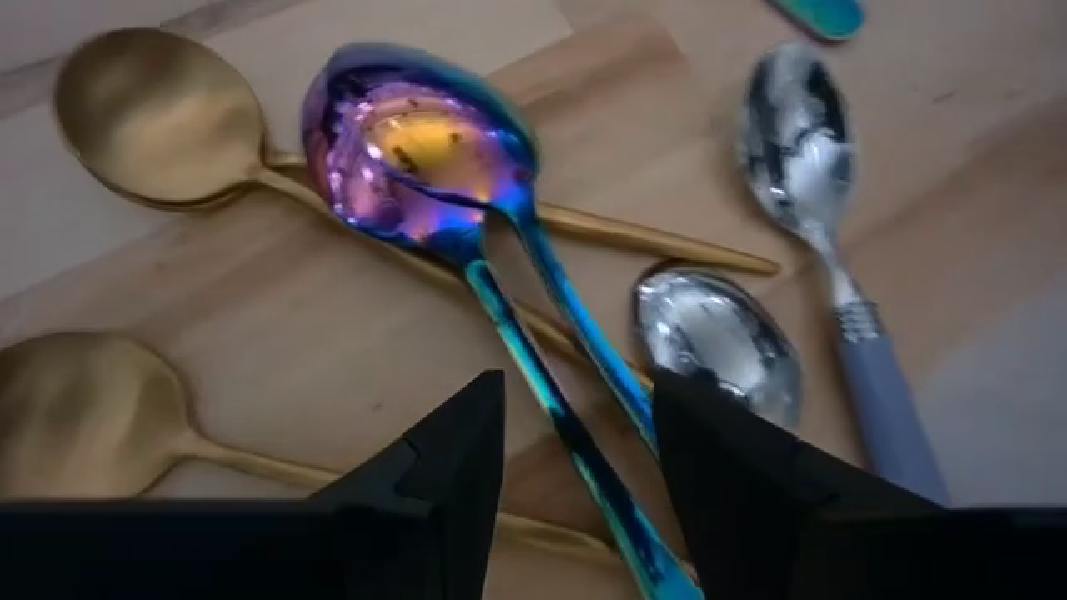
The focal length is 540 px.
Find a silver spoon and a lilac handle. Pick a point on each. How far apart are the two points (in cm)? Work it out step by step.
Silver spoon: pixel (709, 330), depth: about 14.3 cm
Lilac handle: pixel (897, 444), depth: about 14.3 cm
Offset in the image plane: about 5.9 cm
Depth offset = 14.3 - 14.3 = 0.0 cm
Total distance = sqrt(offset in the image plane^2 + depth offset^2) = sqrt(5.9^2 + 0.0^2) = 5.9 cm
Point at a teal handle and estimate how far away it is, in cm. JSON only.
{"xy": [639, 534], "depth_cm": 13.0}
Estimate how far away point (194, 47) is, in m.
0.126
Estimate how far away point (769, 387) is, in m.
0.143
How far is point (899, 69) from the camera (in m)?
0.176
